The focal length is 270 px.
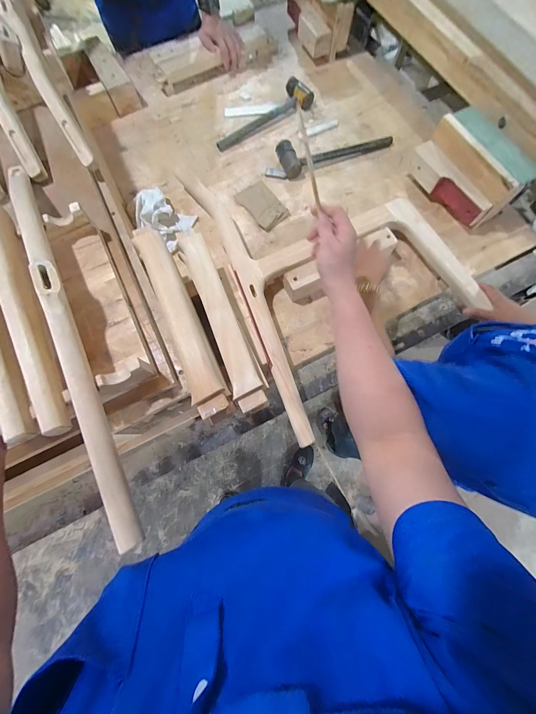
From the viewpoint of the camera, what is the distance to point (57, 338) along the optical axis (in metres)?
0.390

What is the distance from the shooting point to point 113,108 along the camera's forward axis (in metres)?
0.836

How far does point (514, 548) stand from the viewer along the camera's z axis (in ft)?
3.933

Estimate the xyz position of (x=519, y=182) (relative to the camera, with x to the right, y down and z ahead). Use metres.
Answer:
(0.547, -0.379, 0.590)

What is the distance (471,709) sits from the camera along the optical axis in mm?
127

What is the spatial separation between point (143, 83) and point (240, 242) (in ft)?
2.473

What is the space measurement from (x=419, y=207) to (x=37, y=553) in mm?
1943

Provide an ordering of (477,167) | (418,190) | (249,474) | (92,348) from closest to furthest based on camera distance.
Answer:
(92,348)
(477,167)
(418,190)
(249,474)

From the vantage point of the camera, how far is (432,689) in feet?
0.443

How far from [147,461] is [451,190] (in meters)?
0.980

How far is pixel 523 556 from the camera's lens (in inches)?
46.46

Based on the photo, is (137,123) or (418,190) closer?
(418,190)

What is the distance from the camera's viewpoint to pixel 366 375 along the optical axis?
1.113ft

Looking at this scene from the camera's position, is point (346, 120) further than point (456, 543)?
Yes

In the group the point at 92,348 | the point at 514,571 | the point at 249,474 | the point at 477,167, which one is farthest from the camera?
the point at 249,474

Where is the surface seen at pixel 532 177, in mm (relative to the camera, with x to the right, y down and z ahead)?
(579, -393, 594)

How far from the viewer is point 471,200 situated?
0.656 metres

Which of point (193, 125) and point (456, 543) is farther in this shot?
point (193, 125)

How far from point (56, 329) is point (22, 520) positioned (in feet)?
1.512

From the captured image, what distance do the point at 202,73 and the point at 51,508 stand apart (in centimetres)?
127.7

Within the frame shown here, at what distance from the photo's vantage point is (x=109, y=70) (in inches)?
30.73

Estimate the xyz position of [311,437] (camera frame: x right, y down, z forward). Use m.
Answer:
(0.085, 0.159, 0.534)

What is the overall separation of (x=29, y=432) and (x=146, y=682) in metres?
0.350
